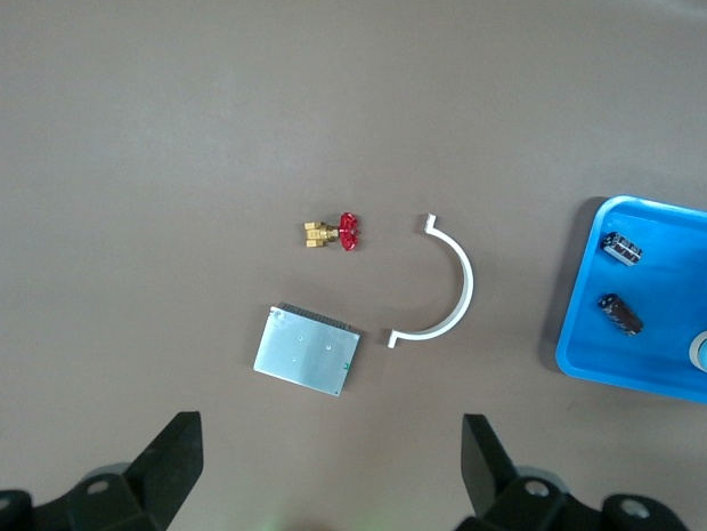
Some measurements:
Can you tell how far the spot at pixel [161, 471] is from the camera?
a. 12.1 cm
b. 5.7 cm
Answer: a. 12.1 cm
What's the distance from my viewpoint to the spot at pixel [189, 517]?
a. 153.7 cm
b. 71.1 cm
Answer: b. 71.1 cm
Estimate how far from the lens the spot at pixel [219, 308] is.
a. 65.8 cm
b. 180.8 cm
c. 109.1 cm
d. 39.7 cm
Answer: a. 65.8 cm
From this vantage point, how far off is the spot at pixel [631, 45]?
a. 58.7 cm
b. 37.3 cm
Answer: a. 58.7 cm
Quick one: depth of the spot at pixel [347, 371]?
a. 13.7 cm
b. 62.8 cm
c. 29.4 cm
d. 134.3 cm
Answer: b. 62.8 cm
Along the viewing direction, how far away is the spot at pixel [121, 202]?
a. 44.1 cm
b. 63.9 cm
Answer: b. 63.9 cm
Say the depth of the spot at pixel [27, 290].
a. 66.1 cm
b. 33.2 cm
c. 16.7 cm
d. 8.4 cm
Answer: a. 66.1 cm
